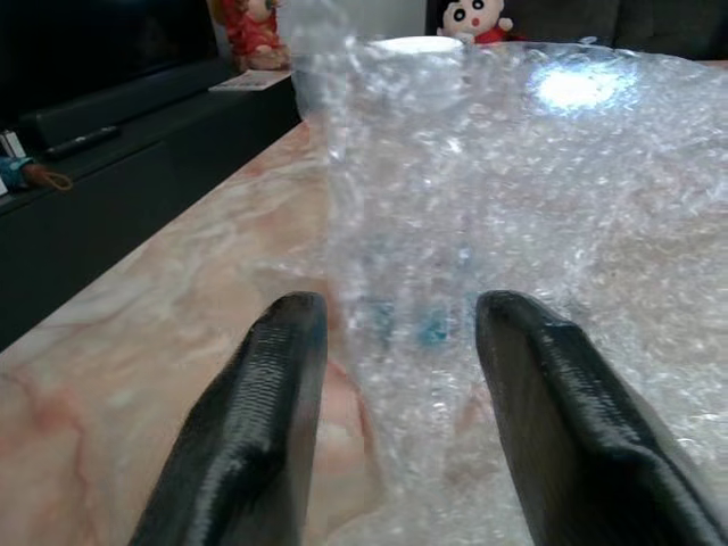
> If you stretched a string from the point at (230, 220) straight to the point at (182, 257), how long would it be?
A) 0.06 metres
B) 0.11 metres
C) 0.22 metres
A)
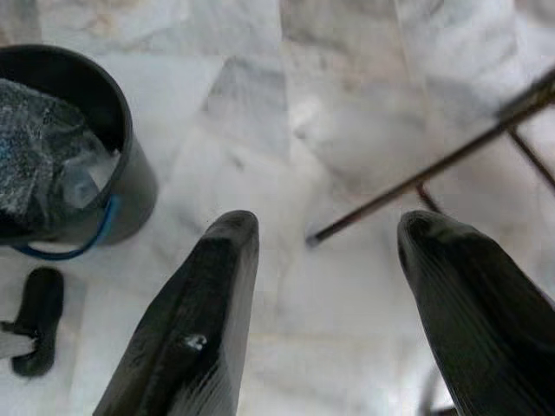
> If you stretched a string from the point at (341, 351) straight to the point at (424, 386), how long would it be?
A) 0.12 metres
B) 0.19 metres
B)
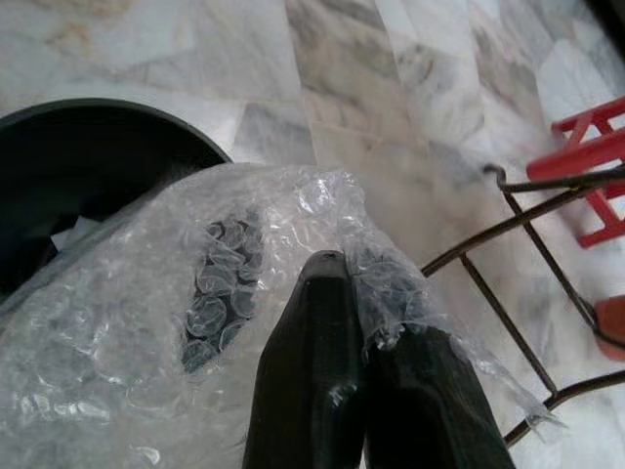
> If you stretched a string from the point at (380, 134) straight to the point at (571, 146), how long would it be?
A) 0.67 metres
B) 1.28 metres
A)
